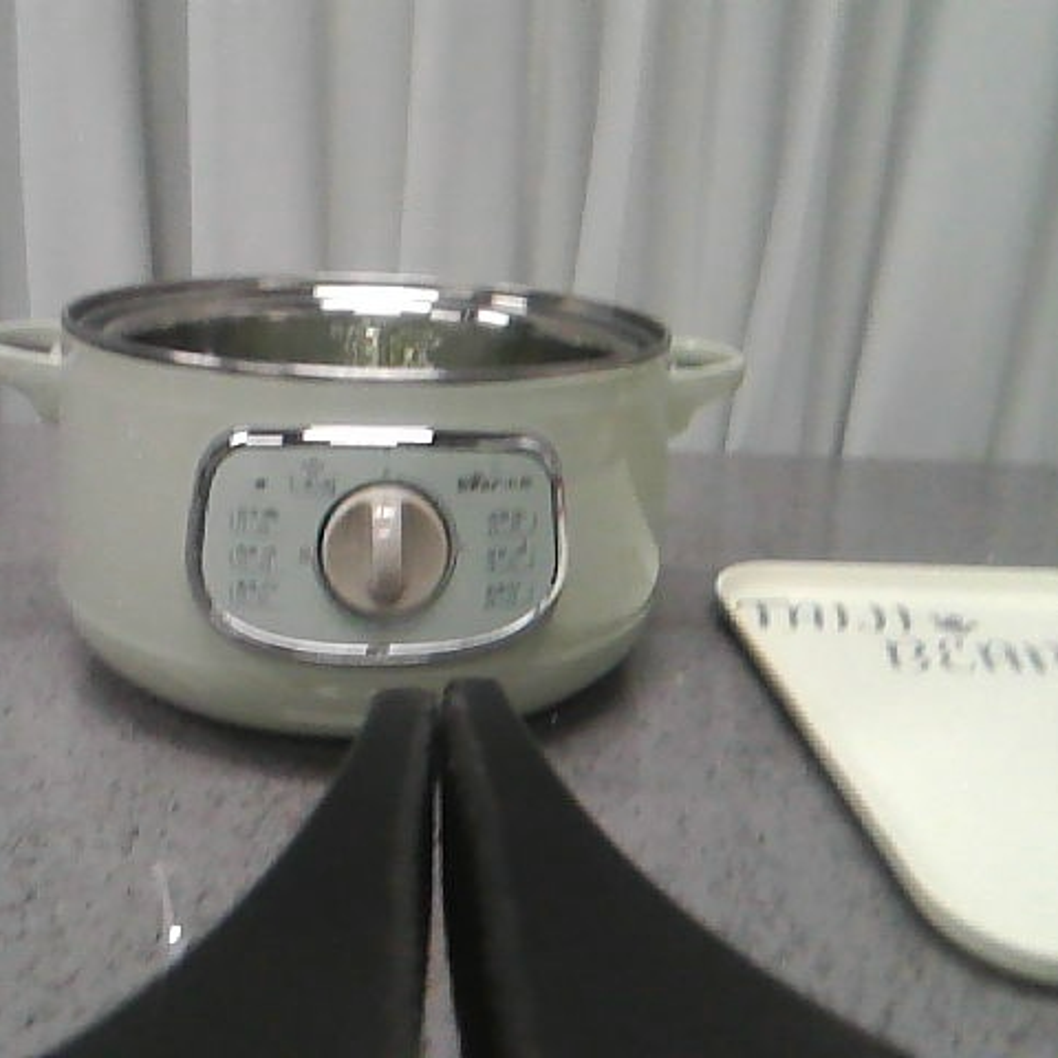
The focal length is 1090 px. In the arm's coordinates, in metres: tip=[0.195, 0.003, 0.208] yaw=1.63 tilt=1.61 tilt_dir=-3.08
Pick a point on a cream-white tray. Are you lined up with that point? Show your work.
Cream-white tray: pixel (977, 706)
Where the gripper would land if it went straight down: below the picture
Gap right in the picture ≈ 0.221 m
Gap up in the picture ≈ 0.262 m
Picture right, in the arm's axes = (cos(yaw), sin(yaw)) = (cos(1.63), sin(1.63)) = (-0.059, 0.998)
Picture up, in the arm's axes = (-sin(yaw), cos(yaw)) = (-0.998, -0.059)
Move = gap right × picture right + gap up × picture up = 0.221 × (-0.059, 0.998) + 0.262 × (-0.998, -0.059) = (-0.275, 0.205) m
New position = tip + move = (0.195, 0.003) + (-0.275, 0.205) = (-0.080, 0.208) m
Distance to move = √((-0.275)² + 0.205²) = 0.343 m
Lined up (within 0.02 m)? 0.343 ≥ 0.02, so no
